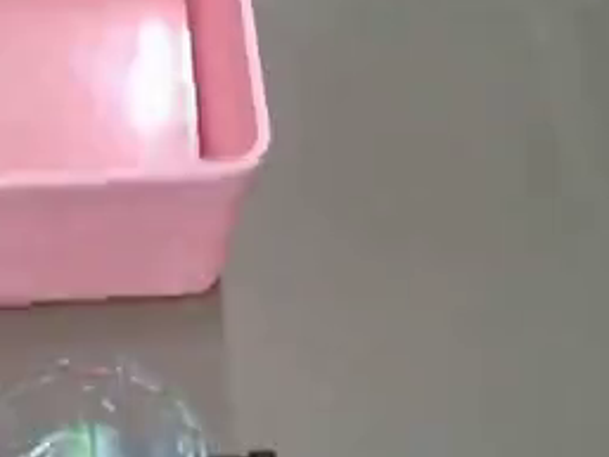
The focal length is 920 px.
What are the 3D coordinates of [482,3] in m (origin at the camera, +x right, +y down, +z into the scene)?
(0.084, -0.109, 0.461)

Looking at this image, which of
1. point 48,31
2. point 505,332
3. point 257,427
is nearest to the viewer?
point 257,427

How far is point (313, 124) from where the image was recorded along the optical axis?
41.1cm

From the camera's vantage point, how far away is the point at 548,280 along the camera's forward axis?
388mm

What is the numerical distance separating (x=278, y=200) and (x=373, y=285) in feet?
0.174

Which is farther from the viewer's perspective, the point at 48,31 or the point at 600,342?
the point at 48,31

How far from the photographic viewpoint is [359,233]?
1.270ft

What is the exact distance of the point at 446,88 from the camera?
16.98 inches

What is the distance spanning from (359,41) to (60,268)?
7.62 inches

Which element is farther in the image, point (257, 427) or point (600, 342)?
point (600, 342)

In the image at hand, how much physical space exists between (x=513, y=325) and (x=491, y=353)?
0.016 metres

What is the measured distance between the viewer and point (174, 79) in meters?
0.409

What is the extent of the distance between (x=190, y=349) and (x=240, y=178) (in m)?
0.101

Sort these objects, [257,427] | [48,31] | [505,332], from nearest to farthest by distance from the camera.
1. [257,427]
2. [505,332]
3. [48,31]

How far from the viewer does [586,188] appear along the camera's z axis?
0.414 metres

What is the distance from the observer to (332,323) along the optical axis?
1.198 feet

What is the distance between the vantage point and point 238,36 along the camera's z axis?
30.6 cm

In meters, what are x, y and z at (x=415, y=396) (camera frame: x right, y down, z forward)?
(0.040, 0.063, 0.355)

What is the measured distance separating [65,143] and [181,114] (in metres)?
0.053

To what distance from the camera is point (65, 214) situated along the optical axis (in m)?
0.278

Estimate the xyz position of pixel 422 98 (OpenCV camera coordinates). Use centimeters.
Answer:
(5.2, -5.9, 42.7)

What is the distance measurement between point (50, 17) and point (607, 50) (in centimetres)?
26.2

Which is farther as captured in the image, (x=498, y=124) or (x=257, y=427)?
(x=498, y=124)
